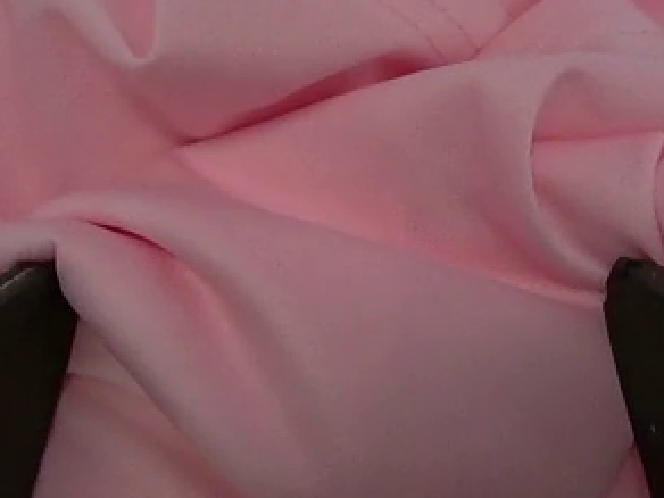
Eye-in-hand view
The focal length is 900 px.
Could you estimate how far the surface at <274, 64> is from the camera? 15.2 cm
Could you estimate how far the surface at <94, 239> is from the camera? 14.1 cm
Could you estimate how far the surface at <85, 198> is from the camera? 14.6 cm
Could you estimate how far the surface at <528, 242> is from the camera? 14.6 cm
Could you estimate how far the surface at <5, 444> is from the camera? 12.5 cm
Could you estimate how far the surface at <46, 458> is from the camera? 14.9 cm
